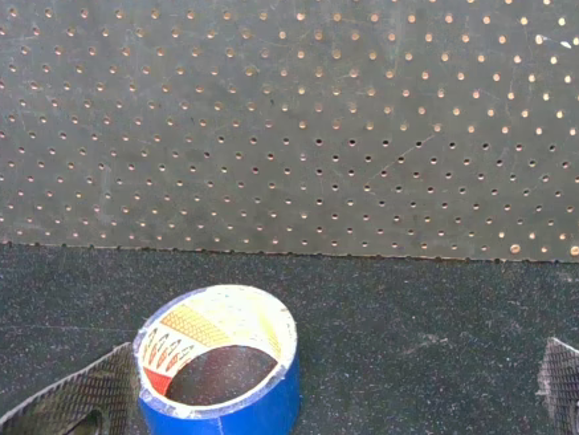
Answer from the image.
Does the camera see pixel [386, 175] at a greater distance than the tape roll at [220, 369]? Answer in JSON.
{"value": true}
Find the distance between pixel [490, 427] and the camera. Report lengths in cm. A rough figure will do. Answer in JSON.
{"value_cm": 23}
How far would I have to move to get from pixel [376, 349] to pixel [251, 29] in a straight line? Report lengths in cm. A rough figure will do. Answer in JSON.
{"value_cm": 24}
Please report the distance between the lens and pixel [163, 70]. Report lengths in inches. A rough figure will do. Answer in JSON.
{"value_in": 13}
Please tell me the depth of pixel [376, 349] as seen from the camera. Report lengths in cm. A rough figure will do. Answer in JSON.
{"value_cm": 29}
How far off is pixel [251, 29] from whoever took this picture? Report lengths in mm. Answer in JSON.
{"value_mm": 307}
